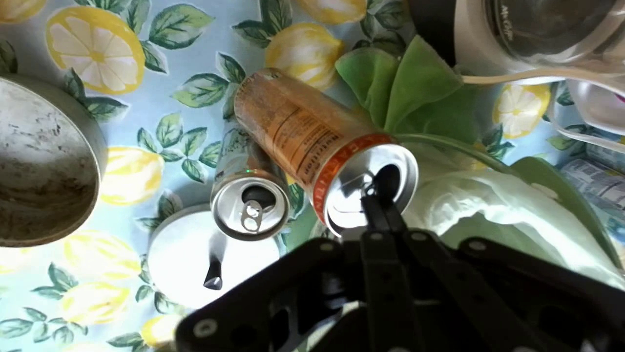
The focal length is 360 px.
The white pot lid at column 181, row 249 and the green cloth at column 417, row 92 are 30 centimetres apart.
